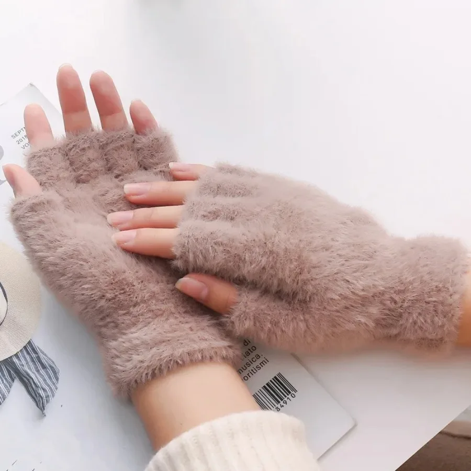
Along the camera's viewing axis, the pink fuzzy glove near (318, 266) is 17 in out.
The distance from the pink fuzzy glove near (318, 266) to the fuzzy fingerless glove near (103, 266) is 5 in.
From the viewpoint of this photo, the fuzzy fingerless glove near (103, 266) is 17 in away.
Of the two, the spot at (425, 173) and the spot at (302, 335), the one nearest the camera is the spot at (302, 335).
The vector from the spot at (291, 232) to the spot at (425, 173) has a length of 5 in.
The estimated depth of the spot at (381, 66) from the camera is 21 in.
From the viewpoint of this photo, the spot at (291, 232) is 17 in away.
